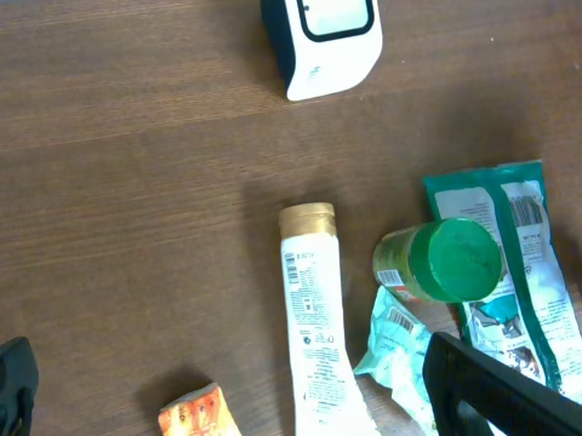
Q: In reach or out of reach: with a 8 inches straight-line reach from the fingertips, is the white tube seen at column 332, row 413 within reach?
A: No.
Q: Getting the orange packet seen at column 198, row 416 to the green lid seen at column 454, row 253 means moving it which way on screen, right or left?
A: Right.
Q: Would the fingertips go beyond being level with the green lid seen at column 454, row 253 if the gripper moved 5.7 inches the way it points?
A: No.
Q: Would advancing the gripper 2 inches along its pointing direction carry the fingertips beyond the point level with the orange packet seen at column 198, row 416?
A: No.
Q: Is the orange packet seen at column 198, row 416 located up or down from the green lid seen at column 454, row 253, as seen in the picture?
A: Down.
